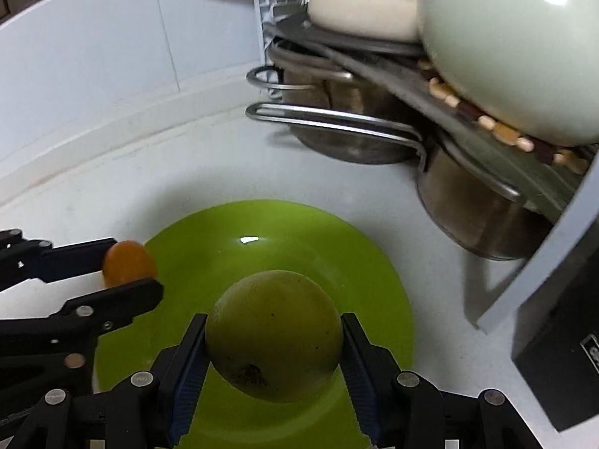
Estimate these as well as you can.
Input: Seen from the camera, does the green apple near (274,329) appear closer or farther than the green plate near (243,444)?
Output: Closer
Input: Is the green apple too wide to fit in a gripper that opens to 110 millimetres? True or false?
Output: False
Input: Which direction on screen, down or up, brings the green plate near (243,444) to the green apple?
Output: Up
